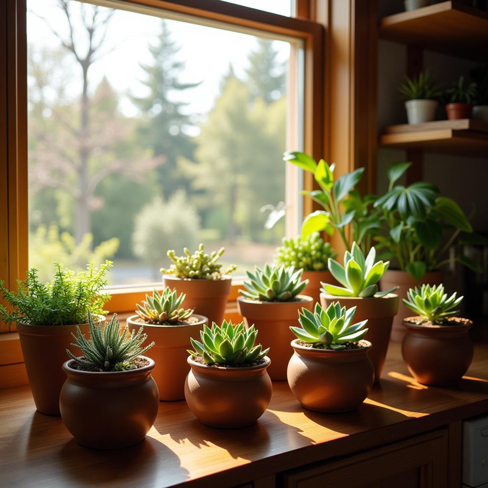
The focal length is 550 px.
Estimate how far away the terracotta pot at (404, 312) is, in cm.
171.2
